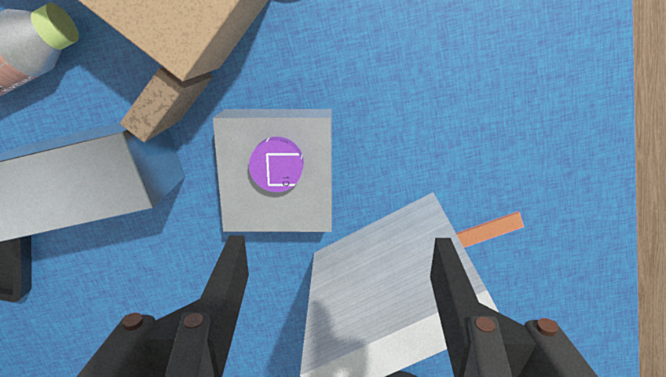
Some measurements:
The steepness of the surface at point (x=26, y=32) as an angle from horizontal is 30 deg.
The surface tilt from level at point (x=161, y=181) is 90 deg.
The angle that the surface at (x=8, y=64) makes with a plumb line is 59 deg.
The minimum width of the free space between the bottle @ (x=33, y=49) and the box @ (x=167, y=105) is 3 inches.
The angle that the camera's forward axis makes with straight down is 20 deg.
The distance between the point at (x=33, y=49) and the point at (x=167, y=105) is 5 inches.
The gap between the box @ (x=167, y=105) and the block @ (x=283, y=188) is 1 inch.
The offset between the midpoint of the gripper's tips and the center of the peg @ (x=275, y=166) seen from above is 2 inches.
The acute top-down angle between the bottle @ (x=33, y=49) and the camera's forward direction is 63 deg.
